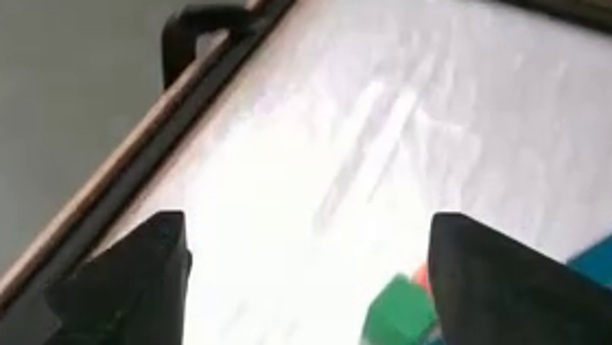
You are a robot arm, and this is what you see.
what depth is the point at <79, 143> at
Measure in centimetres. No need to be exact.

Approximately 170cm.

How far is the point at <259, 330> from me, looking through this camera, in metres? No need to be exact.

Approximately 0.41m.

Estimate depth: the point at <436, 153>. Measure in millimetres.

Approximately 511mm.

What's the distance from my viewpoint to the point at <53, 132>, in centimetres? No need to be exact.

Approximately 172cm.

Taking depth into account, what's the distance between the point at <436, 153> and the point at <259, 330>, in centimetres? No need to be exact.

Approximately 19cm.

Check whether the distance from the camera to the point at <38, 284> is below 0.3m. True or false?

False.

